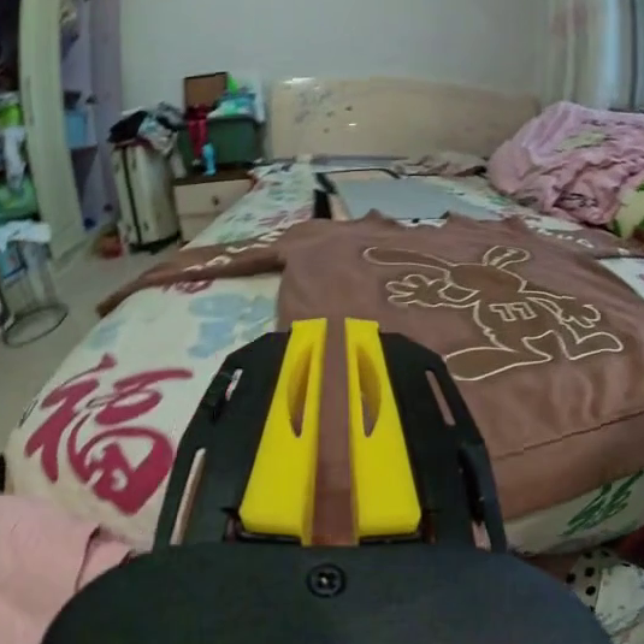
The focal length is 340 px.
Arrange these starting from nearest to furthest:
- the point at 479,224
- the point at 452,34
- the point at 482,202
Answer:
the point at 479,224
the point at 482,202
the point at 452,34

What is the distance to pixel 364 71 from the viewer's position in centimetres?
247.1

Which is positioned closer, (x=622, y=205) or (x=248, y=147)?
(x=622, y=205)

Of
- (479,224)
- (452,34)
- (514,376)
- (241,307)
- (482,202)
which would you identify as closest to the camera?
(514,376)

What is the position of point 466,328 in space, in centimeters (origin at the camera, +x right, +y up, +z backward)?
(22.6, -1.0, -49.9)

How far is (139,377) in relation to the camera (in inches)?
17.15

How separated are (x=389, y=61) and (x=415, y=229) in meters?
2.510

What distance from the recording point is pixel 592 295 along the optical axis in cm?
55.9

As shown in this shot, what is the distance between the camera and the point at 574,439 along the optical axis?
304 mm

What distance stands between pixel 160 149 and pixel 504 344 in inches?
113.26

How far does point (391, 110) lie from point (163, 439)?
3092 millimetres

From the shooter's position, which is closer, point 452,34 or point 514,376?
point 514,376

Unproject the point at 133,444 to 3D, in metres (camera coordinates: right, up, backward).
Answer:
(-0.221, -0.143, -0.346)

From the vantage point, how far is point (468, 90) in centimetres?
243.2

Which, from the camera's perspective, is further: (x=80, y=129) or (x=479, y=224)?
(x=80, y=129)

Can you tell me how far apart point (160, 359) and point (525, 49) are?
12.341 feet

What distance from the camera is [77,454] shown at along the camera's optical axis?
326 mm

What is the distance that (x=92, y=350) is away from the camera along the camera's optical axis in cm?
49.1

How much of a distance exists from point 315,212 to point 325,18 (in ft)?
8.316

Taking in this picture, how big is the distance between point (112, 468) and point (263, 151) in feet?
9.729

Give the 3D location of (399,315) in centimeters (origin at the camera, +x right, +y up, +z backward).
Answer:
(12.5, 1.0, -53.9)

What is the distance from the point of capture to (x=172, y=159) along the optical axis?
252.8cm

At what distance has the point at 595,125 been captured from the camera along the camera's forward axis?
1285 millimetres
